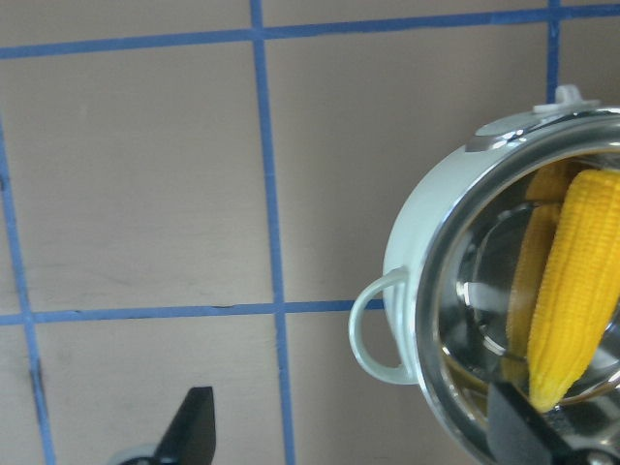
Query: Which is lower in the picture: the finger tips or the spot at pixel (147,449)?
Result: the spot at pixel (147,449)
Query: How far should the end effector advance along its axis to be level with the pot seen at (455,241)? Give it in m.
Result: 0.116 m
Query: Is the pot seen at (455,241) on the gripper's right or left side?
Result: right
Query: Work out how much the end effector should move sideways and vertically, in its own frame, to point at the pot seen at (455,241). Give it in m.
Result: right by 0.074 m, up by 0.041 m
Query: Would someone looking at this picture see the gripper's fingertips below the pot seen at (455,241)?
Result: yes
